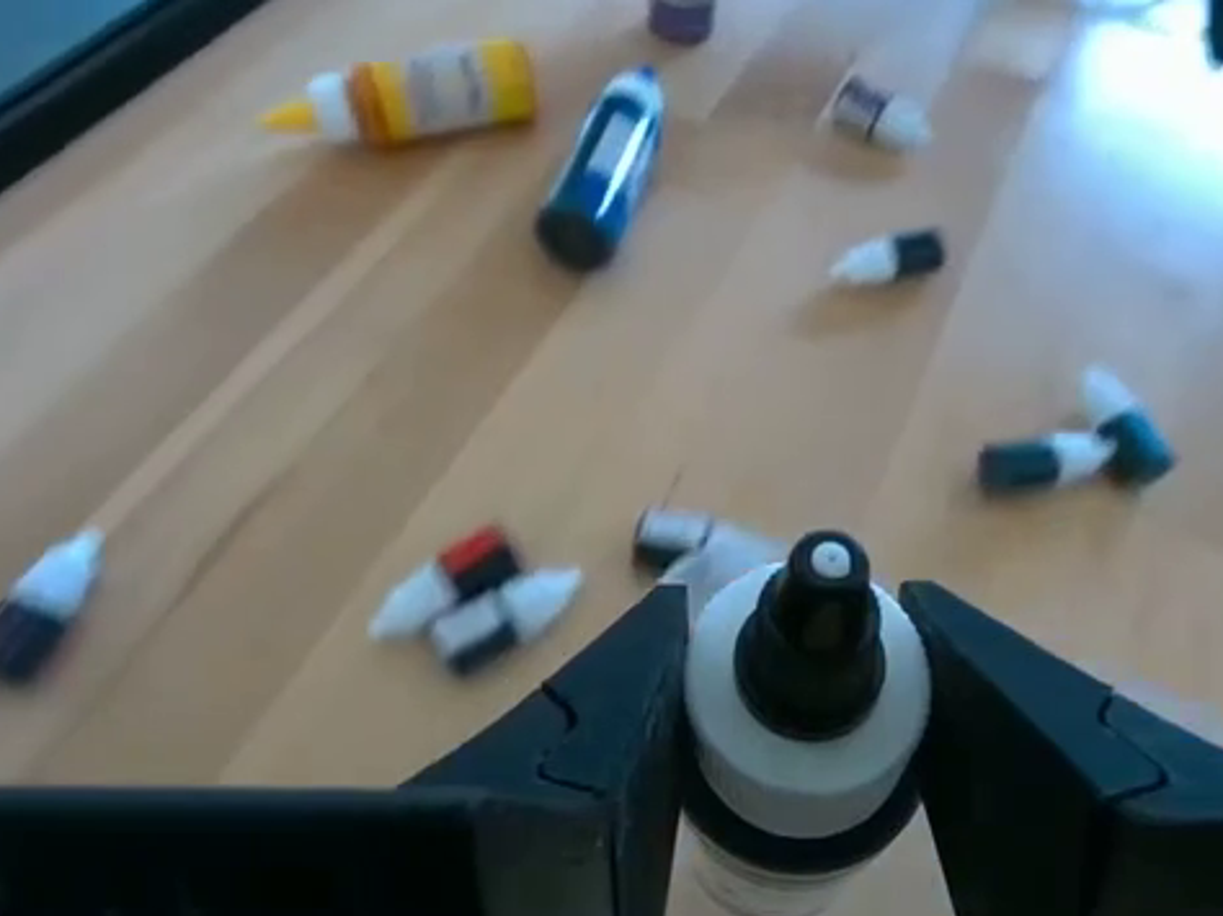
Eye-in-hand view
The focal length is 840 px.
max dimension of the orange-yellow bottle = 0.120 meters
